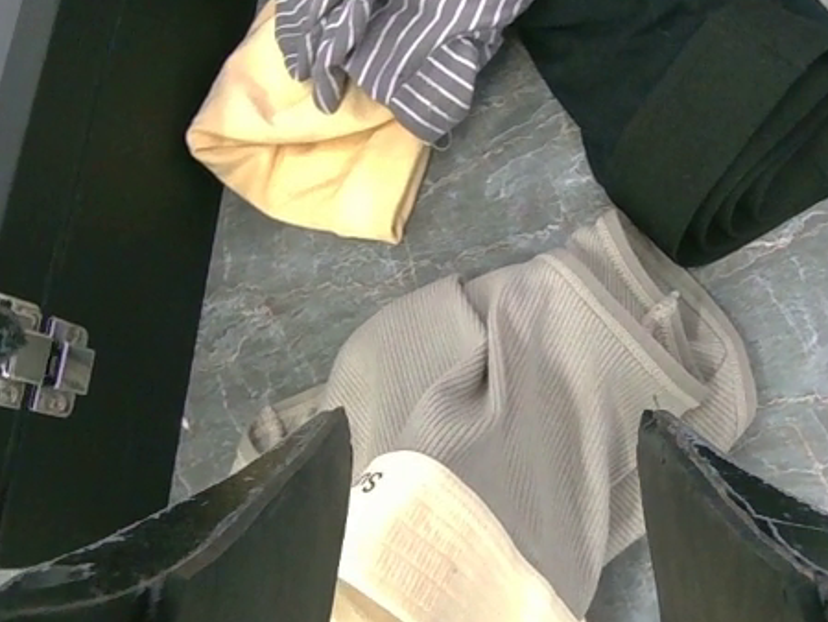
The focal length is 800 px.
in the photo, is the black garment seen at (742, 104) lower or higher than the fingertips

The black garment seen at (742, 104) is higher in the photo.

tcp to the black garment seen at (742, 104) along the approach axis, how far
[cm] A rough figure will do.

About 13 cm, forward only.

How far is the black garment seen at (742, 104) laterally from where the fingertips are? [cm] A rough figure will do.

8 cm right, roughly.

